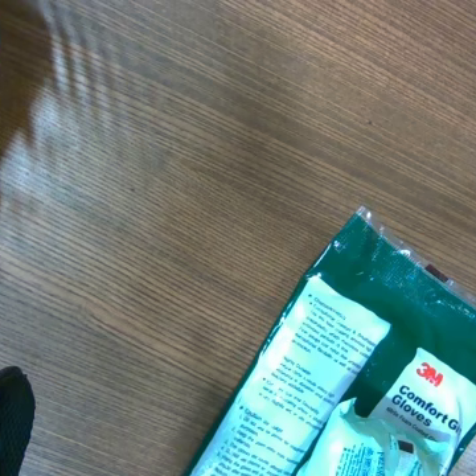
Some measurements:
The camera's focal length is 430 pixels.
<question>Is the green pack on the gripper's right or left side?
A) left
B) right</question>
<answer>B</answer>
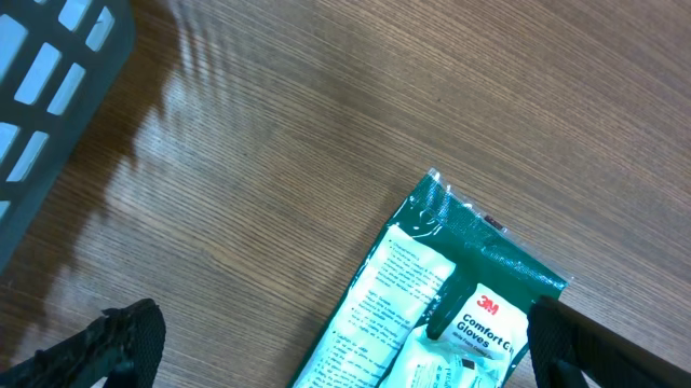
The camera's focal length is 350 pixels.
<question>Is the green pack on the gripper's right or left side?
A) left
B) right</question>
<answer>B</answer>
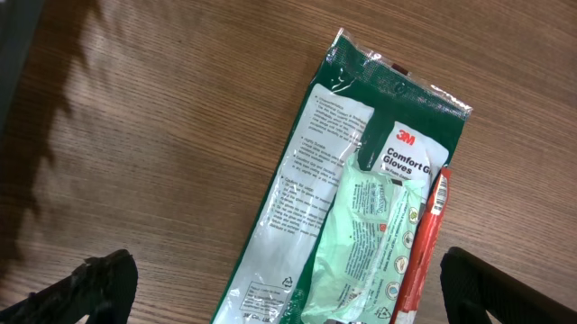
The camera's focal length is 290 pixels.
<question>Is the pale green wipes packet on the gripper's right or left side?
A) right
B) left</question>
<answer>A</answer>
